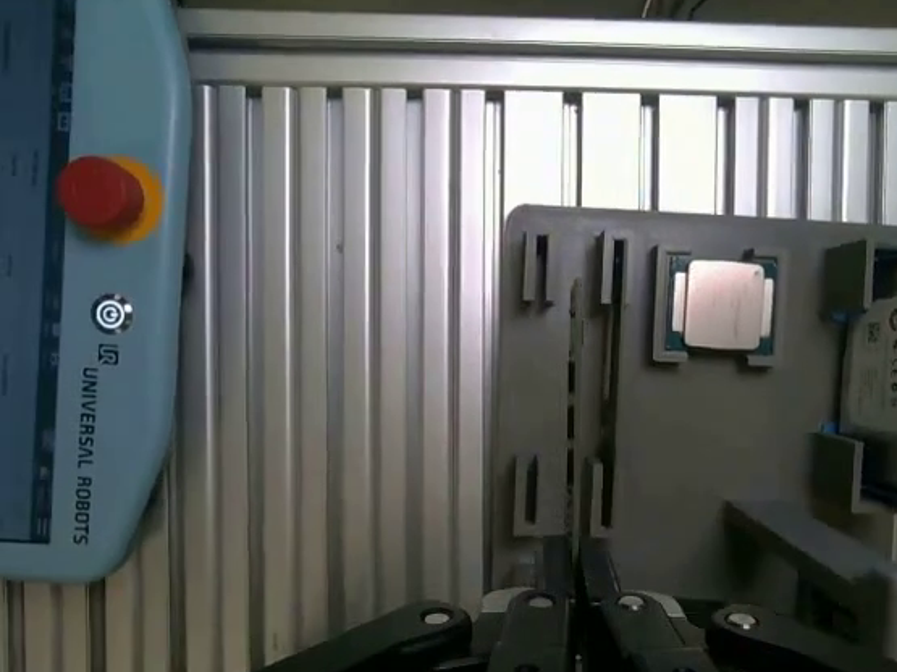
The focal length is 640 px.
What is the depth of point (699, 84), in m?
0.325
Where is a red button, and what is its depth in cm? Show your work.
Pixel: (99, 193)
Endpoints: (100, 157), (100, 231)
Apparent span = 231 − 157 = 74 px
True span ≈ 3.0 cm
Distance from the camera = focal length × true span ÷ apparent span = 640 × 3.0 ÷ 74 = 25.9 cm
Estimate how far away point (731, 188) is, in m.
0.329
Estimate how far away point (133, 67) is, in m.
0.272
